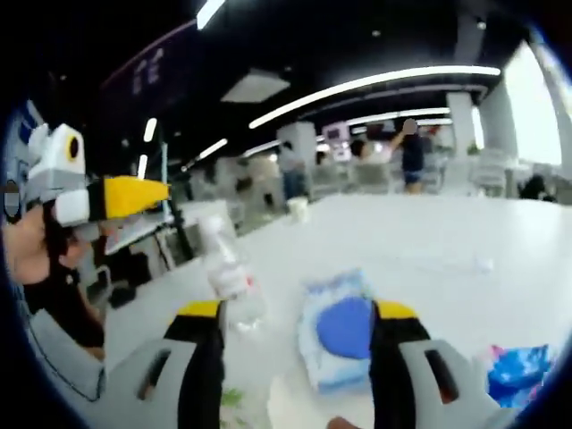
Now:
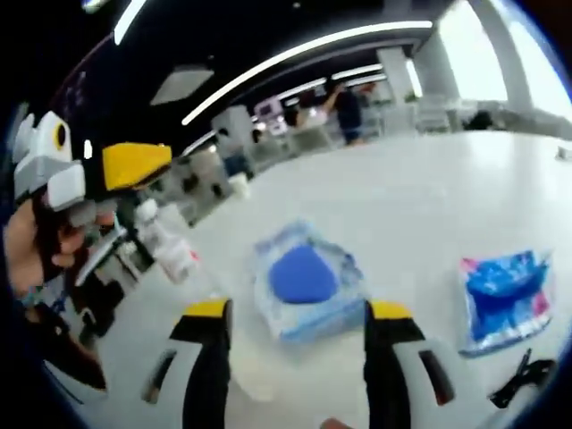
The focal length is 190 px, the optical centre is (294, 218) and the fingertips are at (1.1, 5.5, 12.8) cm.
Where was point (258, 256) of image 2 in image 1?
[309, 296]
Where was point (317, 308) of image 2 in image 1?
[357, 366]
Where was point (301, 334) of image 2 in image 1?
[340, 389]
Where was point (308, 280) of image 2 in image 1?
[355, 336]
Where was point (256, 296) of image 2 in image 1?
[300, 337]
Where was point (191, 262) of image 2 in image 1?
[244, 288]
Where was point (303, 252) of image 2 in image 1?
[354, 305]
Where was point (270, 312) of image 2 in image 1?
[312, 358]
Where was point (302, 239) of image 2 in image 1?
[356, 292]
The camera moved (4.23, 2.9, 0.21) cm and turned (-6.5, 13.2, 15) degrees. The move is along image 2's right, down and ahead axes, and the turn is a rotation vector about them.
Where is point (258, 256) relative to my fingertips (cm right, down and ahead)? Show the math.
In image 1: (309, 296)
Lens distortion: too large to triangulate
Depth ≈ 30.0 cm
Right of the camera ≈ -5.8 cm
Down from the camera ≈ 6.2 cm
Offset = (right, down, depth) - fingertips = (-5.8, 6.2, 30.0) - (1.1, 5.5, 12.8) = (-6.9, 0.7, 17.2) cm
Between the fingers? no
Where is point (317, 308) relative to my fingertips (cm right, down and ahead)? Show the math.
In image 1: (357, 366)
Lens distortion: too large to triangulate
Depth ≈ 18.1 cm
Right of the camera ≈ 2.4 cm
Down from the camera ≈ 9.4 cm
Offset = (right, down, depth) - fingertips = (2.4, 9.4, 18.1) - (1.1, 5.5, 12.8) = (1.3, 3.9, 5.3) cm
Between the fingers? no
